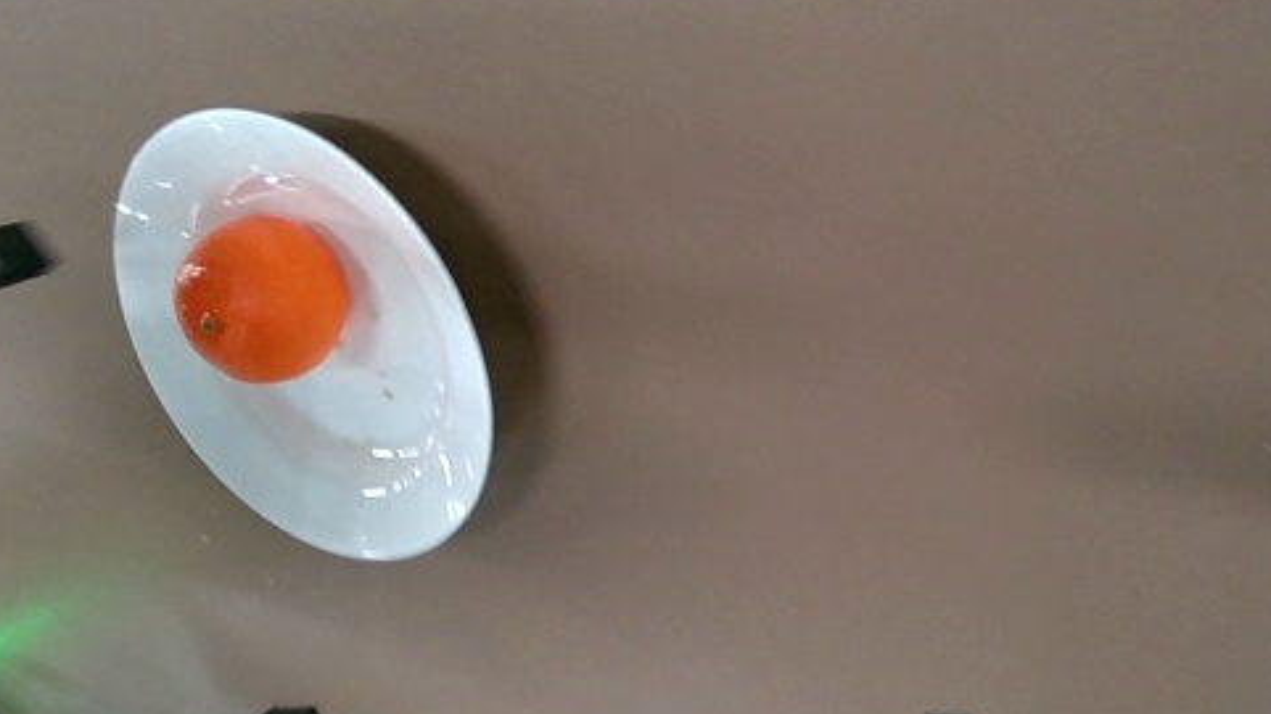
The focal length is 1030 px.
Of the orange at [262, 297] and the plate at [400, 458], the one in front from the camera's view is the orange.
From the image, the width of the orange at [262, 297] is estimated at 7.3 centimeters.
